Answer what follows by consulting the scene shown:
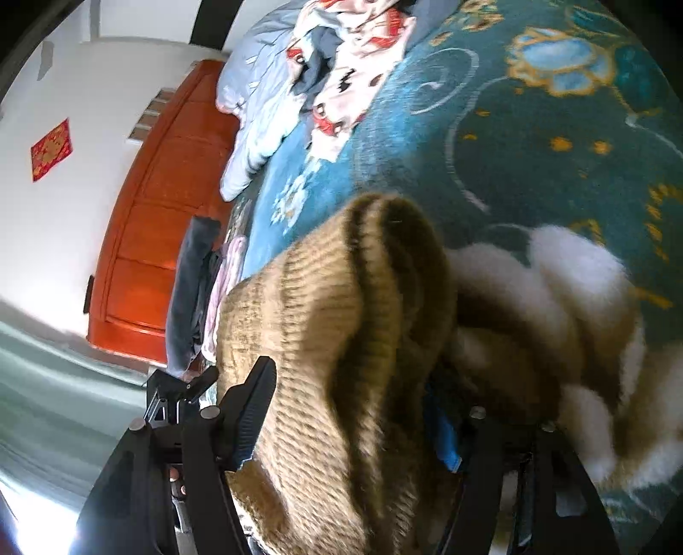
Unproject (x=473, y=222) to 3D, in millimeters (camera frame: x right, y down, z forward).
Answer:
(61, -33, 107)

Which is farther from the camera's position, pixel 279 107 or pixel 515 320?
pixel 279 107

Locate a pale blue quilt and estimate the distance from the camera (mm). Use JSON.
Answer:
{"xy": [256, 111], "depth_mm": 657}

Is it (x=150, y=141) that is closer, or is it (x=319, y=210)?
(x=319, y=210)

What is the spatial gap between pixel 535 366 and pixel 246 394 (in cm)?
10.3

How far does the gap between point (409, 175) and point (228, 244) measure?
0.550m

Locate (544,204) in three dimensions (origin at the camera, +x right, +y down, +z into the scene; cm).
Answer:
(8.0, -3.5, 7.6)

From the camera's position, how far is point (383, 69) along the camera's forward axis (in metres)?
0.212

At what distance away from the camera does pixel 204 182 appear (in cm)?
103.1

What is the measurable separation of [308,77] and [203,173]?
3.039 ft

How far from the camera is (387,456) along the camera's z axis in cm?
8.2

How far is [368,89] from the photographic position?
0.758ft

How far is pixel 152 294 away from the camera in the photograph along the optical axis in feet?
3.002

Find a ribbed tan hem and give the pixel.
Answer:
(325, 308)

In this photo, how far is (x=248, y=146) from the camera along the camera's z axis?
667 millimetres

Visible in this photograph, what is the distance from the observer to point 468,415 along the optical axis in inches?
2.83

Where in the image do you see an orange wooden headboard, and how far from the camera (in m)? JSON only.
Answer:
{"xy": [162, 205], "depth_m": 0.933}

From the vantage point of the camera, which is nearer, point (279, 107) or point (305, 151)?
point (305, 151)

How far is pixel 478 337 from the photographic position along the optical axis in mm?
93

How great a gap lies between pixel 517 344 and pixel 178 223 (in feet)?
4.046
